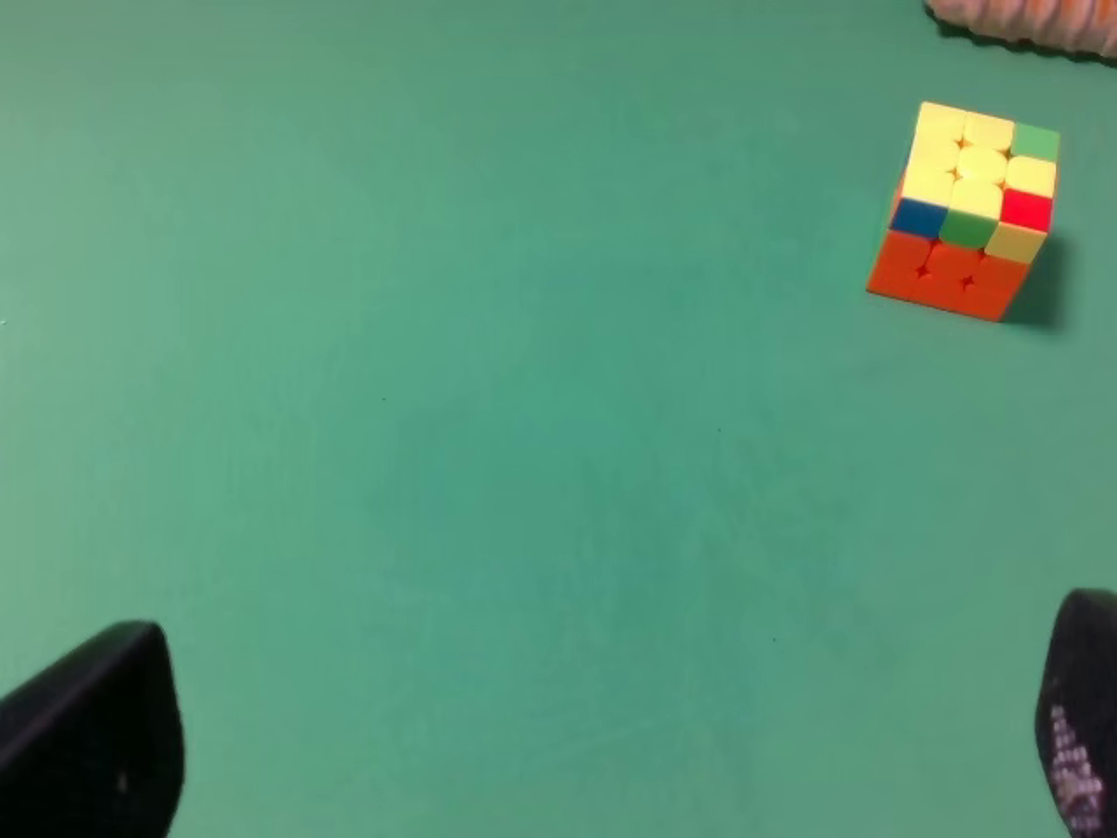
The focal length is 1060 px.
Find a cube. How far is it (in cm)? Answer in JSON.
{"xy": [967, 231], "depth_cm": 39.9}
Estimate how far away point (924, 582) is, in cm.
37.7
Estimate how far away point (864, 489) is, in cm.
39.5
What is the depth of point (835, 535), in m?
0.385
